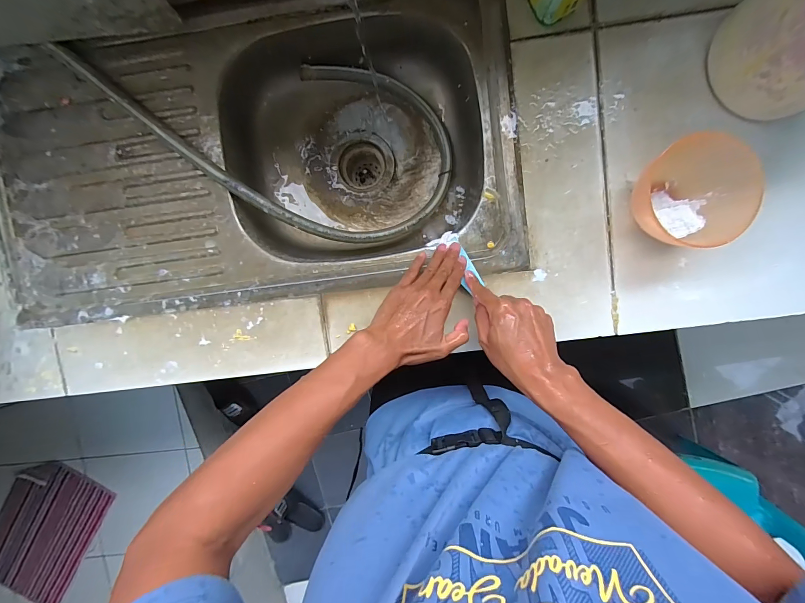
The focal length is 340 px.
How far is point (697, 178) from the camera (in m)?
0.367
